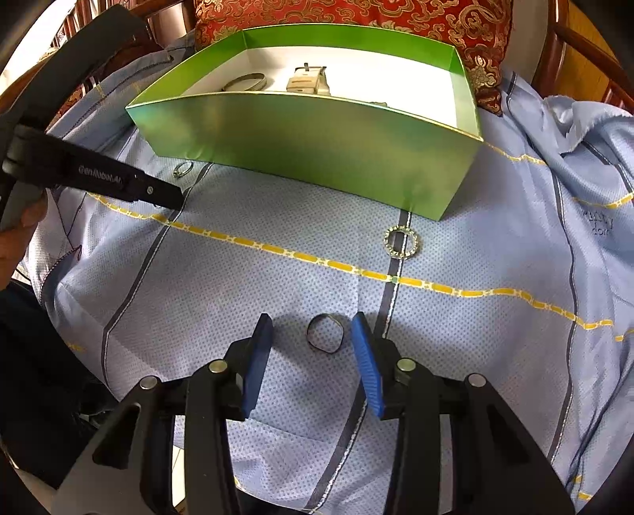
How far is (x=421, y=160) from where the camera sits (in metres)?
0.112

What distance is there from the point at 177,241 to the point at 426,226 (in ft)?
0.567

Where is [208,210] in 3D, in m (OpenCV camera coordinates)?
(-0.078, -0.035, 0.167)

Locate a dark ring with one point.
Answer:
(325, 334)

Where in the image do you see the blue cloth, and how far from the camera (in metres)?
(197, 277), 0.144 metres

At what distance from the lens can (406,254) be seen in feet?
0.460

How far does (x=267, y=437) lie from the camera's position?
3.82 inches

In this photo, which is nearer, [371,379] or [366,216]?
[371,379]

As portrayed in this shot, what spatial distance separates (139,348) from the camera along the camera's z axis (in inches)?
4.77

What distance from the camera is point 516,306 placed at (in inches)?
4.34

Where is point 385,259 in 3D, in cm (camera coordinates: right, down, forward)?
(4.3, 0.1, 14.0)

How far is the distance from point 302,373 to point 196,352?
6.2 centimetres

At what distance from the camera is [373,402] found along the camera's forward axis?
7.0 cm

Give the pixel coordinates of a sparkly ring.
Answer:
(402,241)

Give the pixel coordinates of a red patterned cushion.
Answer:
(356,15)

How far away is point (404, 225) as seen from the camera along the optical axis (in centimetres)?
14.9

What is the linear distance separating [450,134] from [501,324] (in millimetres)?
109

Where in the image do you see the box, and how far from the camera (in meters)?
[317, 146], 0.134 meters

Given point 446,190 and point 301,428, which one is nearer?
point 301,428

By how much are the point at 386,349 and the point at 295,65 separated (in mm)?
344

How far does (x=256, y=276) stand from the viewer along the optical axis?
0.142 metres

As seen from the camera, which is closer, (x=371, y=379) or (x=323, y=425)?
(x=371, y=379)
